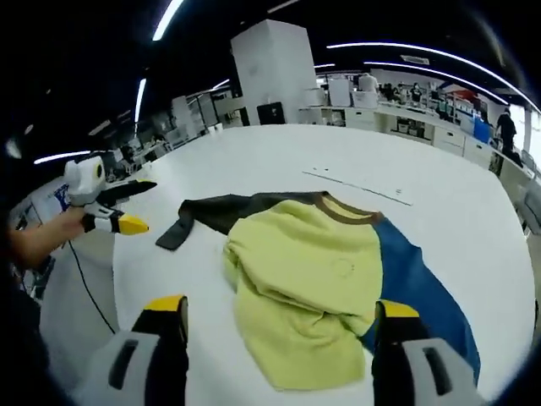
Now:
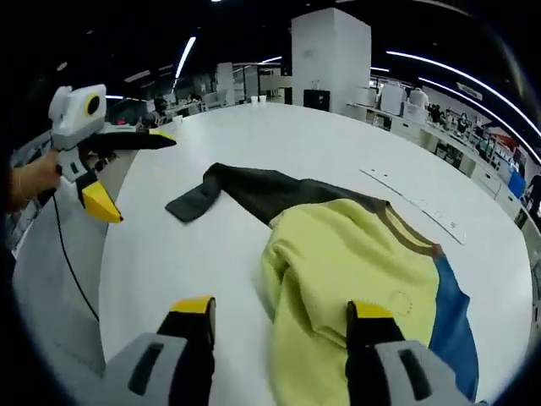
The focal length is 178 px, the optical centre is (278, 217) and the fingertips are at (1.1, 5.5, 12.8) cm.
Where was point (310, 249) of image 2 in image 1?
[255, 243]
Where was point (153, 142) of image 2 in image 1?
[142, 187]
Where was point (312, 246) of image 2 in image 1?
[255, 241]
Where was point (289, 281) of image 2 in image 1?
[241, 266]
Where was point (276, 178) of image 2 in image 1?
[230, 199]
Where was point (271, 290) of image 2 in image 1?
[232, 276]
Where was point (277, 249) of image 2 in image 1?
[230, 247]
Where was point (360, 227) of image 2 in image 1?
[299, 218]
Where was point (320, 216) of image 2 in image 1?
[264, 220]
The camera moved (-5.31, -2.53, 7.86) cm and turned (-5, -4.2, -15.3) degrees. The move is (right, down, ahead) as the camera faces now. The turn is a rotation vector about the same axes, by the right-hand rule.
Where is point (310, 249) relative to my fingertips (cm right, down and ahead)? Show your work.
In image 1: (255, 243)
Lens distortion: small
With the camera's turn undone = (255, 243) rotated by (5, 4.2, 15.3) degrees = (264, 222)
Disparity in x = 264 - 310 = -46 px
Pixels from centre = 264 - 278 = -14 px
Depth = (focal length * move right - pixels from centre * move ahead) / disparity = (178 * (-5.31) - (-14) * 7.86) / (-46) = (-945.18 - (-110.04)) / (-46) = -835.14 / (-46) = 18.2 cm
Right of the camera = (x - centre x) * depth / focal length = (310 - 278) * 18.2 / 178 = 3.3 cm
Down from the camera = (y - centre y) * depth / focal length = (249 - 217) * 18.2 / 178 = 3.3 cm
Offset = (right, down, depth) - fingertips = (3.3, 3.3, 18.2) - (1.1, 5.5, 12.8) = (2.2, -2.2, 5.4) cm
Between the fingers? no
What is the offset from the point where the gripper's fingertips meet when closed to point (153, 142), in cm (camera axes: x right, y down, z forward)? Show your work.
In image 1: (142, 187)
Lens distortion: too large to triangulate
Depth by eye ~ 16.4 cm
Right of the camera ~ -15.3 cm
Down from the camera ~ -9.2 cm
Offset = (right, down, depth) - fingertips = (-15.3, -9.2, 16.4) - (1.1, 5.5, 12.8) = (-16.4, -14.7, 3.6) cm
Between the fingers? no
